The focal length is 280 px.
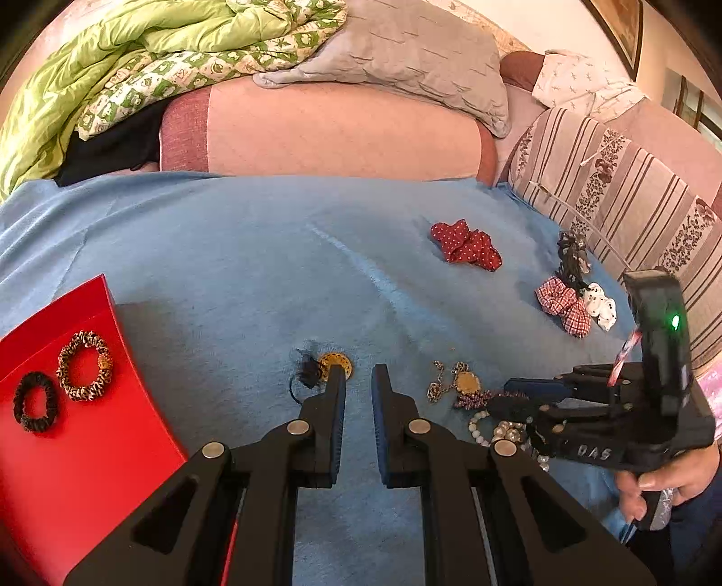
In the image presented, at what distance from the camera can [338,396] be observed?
9.5 cm

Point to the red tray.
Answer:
[113, 432]

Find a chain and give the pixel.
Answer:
(458,381)

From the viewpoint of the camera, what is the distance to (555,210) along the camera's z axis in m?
0.549

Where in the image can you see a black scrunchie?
(34, 400)

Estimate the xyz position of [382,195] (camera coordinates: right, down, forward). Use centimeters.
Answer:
(3.8, -17.5, 43.3)

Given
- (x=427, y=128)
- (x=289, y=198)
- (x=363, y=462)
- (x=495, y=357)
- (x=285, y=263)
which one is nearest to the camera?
(x=363, y=462)

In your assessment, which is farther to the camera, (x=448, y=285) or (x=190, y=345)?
(x=448, y=285)

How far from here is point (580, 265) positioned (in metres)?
0.407

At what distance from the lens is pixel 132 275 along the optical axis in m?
0.204

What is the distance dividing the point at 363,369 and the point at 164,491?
0.543ft

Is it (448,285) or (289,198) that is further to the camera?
(289,198)

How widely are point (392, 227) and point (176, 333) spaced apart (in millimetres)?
286

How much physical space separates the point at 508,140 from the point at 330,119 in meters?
0.533

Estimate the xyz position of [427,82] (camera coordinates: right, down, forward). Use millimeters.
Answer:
(149, -478, 453)

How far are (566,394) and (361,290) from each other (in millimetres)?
206

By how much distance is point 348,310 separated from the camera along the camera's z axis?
0.784 ft

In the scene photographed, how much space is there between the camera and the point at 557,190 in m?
0.527

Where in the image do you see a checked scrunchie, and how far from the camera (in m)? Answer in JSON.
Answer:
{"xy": [563, 307], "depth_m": 0.285}

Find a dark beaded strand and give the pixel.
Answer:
[474,398]

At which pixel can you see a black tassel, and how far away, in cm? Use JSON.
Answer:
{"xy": [309, 371], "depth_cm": 18.9}

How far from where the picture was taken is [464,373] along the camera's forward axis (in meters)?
0.215

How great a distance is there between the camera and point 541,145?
1.738 feet
